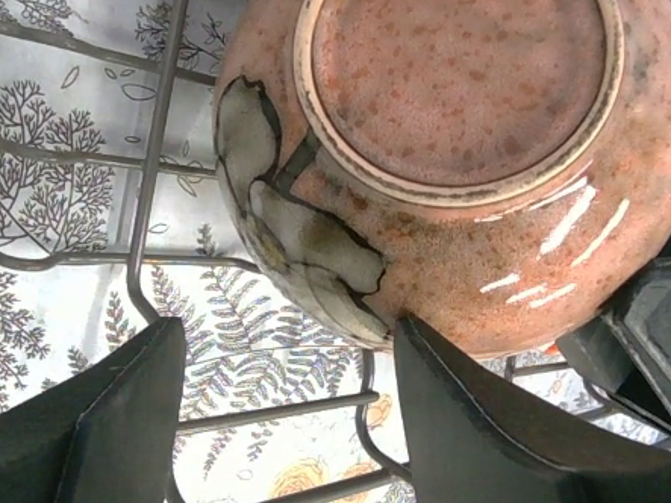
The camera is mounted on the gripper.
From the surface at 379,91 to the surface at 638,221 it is 6.1 centimetres.
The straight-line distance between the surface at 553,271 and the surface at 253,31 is 8.5 centimetres.
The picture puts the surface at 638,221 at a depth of 13.9 centimetres.
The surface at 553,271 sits 13.9 centimetres from the camera.
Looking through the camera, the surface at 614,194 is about 13.3 centimetres away.
